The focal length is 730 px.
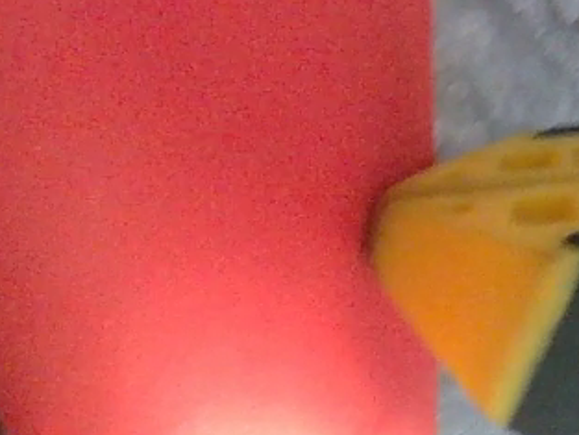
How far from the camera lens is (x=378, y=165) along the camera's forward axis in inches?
5.30

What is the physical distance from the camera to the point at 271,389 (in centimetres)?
12.7

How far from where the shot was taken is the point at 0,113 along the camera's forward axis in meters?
0.08

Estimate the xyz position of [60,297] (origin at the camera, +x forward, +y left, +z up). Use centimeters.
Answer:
(8.9, 2.8, -1.0)

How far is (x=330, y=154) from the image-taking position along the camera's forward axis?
0.406 feet

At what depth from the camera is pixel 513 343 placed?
0.11 metres

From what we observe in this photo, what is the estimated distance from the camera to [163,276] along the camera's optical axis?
0.10 metres

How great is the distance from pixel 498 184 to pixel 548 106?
6.6cm

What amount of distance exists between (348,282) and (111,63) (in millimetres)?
66

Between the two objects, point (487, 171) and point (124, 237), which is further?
point (487, 171)

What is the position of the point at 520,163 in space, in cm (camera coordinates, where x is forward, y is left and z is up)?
(13.8, -4.3, 1.0)

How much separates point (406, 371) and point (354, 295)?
0.03 m

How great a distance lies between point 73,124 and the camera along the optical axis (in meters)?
0.09

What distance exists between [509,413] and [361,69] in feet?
0.20

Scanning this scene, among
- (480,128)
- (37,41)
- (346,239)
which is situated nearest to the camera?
(37,41)

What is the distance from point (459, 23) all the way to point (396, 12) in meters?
0.02

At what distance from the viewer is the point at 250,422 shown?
12.4cm

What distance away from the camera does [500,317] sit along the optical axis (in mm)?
113

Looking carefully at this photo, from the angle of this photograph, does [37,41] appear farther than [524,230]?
No

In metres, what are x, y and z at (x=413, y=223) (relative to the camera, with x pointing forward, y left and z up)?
(0.125, -0.021, -0.001)

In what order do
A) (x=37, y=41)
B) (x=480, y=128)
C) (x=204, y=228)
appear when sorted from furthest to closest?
(x=480, y=128), (x=204, y=228), (x=37, y=41)

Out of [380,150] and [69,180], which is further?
[380,150]

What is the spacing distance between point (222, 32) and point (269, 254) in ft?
0.12
